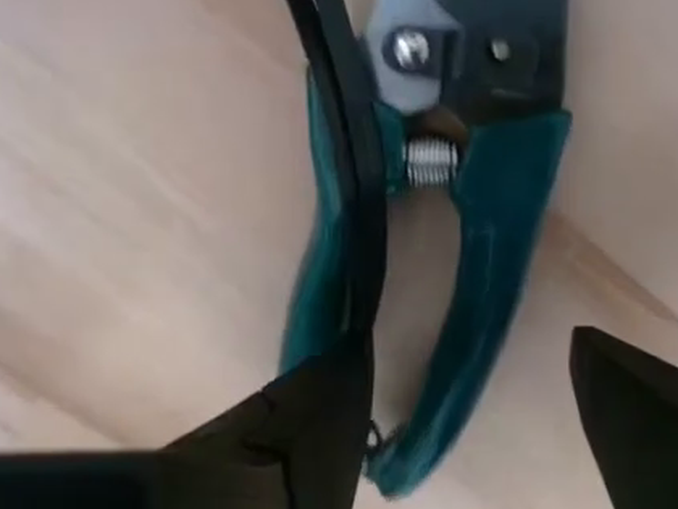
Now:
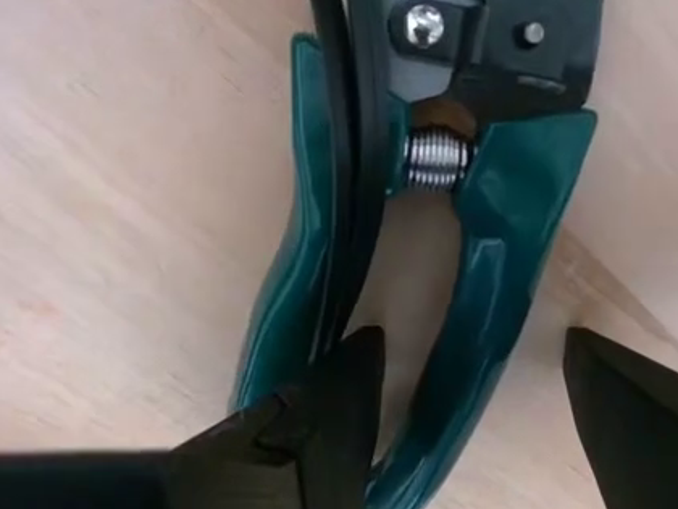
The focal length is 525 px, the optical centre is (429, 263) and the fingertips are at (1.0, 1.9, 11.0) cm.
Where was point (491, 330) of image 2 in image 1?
[485, 310]
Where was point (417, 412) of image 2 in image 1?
[429, 383]
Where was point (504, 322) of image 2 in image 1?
[497, 303]
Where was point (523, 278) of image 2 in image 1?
[513, 264]
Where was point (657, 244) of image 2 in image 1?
[649, 230]
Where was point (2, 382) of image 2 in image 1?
[116, 354]
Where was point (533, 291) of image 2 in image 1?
[524, 275]
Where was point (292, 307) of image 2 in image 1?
[321, 291]
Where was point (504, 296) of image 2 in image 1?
[496, 280]
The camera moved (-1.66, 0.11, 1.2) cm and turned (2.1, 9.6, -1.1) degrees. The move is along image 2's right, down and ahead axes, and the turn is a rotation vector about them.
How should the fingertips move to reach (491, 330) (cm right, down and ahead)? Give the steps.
Same point in image 1: (485, 310)
Lens distortion: small
Corrected for the turn = (485, 310) rotated by (-2.1, -9.6, 1.1) degrees = (396, 330)
Disparity in x = 396 - 491 = -95 px
Pixels from centre = 396 - 429 = -33 px
Depth = (focal length · move right - pixels from centre · move ahead) / disparity = (525 · (-1.66) - (-33) · 1.2) / (-95) = (-871.5 - (-39.6)) / (-95) = -831.9 / (-95) = 8.8 cm
Right of the camera = (x - centre x) · depth / focal length = (491 - 429) · 8.8 / 525 = 1.0 cm
Down from the camera = (y - centre y) · depth / focal length = (330 - 263) · 8.8 / 525 = 1.1 cm
Offset = (right, down, depth) - fingertips = (1.0, 1.1, 8.8) - (1.0, 1.9, 11.0) = (0.0, -0.8, -2.2) cm
Between the fingers? maybe
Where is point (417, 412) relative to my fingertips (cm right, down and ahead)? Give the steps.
Same point in image 1: (429, 383)
Lens distortion: small
Corrected for the turn = (429, 383) rotated by (-2.1, -9.6, 1.1) degrees = (337, 405)
Disparity in x = 337 - 417 = -80 px
Pixels from centre = 337 - 429 = -92 px
Depth = (focal length · move right - pixels from centre · move ahead) / disparity = (525 · (-1.66) - (-92) · 1.2) / (-80) = (-871.5 - (-110.4)) / (-80) = -761.1 / (-80) = 9.5 cm
Right of the camera = (x - centre x) · depth / focal length = (417 - 429) · 9.5 / 525 = -0.2 cm
Down from the camera = (y - centre y) · depth / focal length = (412 - 263) · 9.5 / 525 = 2.7 cm
Offset = (right, down, depth) - fingertips = (-0.2, 2.7, 9.5) - (1.0, 1.9, 11.0) = (-1.2, 0.8, -1.5) cm
Between the fingers? yes
